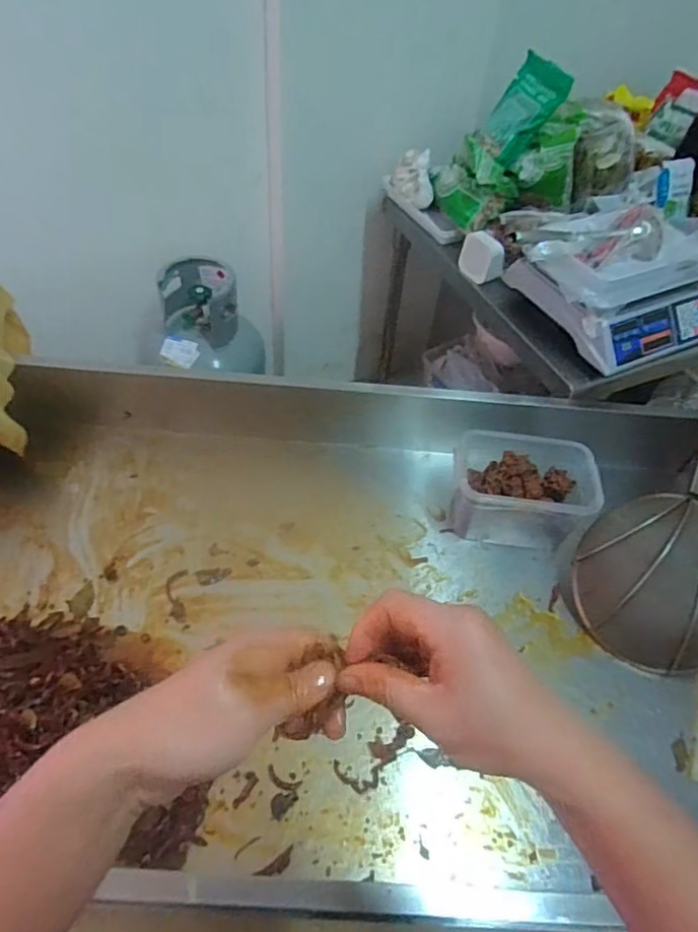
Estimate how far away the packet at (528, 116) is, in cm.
123.1
